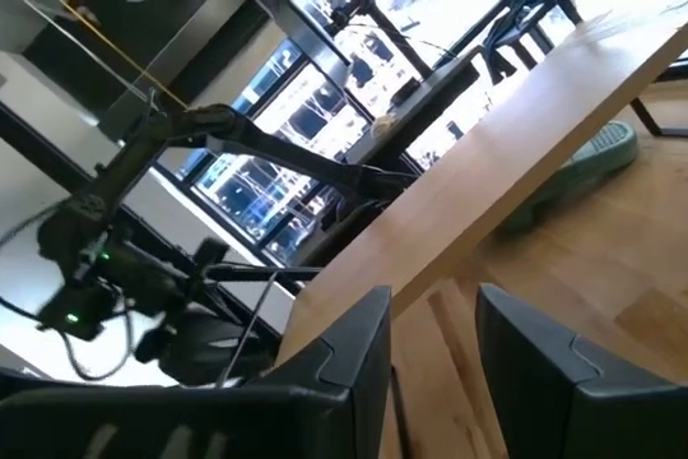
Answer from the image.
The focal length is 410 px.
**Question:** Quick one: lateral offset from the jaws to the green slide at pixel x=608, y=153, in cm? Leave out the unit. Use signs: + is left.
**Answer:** -21.2

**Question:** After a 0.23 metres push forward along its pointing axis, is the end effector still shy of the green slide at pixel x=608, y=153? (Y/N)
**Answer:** Y

